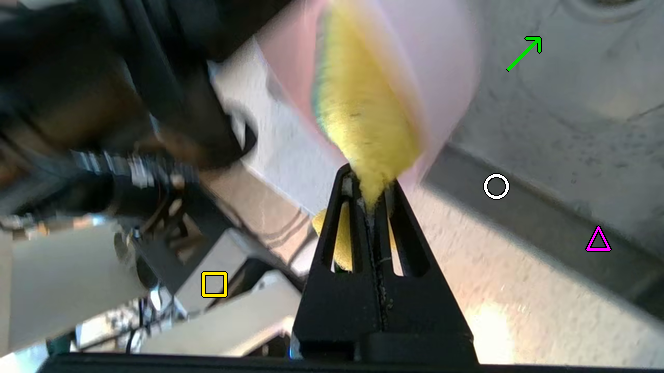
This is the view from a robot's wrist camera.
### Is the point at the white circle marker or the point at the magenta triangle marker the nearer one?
Between the point at the white circle marker and the point at the magenta triangle marker, the one more in the foreground is the point at the magenta triangle marker.

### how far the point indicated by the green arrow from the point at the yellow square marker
Between the point indicated by the green arrow and the point at the yellow square marker, the distance is 54.7 centimeters.

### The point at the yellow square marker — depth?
From the lens, the point at the yellow square marker is about 47.3 centimeters away.

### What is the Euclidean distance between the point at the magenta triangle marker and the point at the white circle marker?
The straight-line distance between the point at the magenta triangle marker and the point at the white circle marker is 13.1 centimeters.

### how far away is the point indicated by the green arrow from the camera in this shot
From the look of it, the point indicated by the green arrow is 42.6 centimeters from the camera.

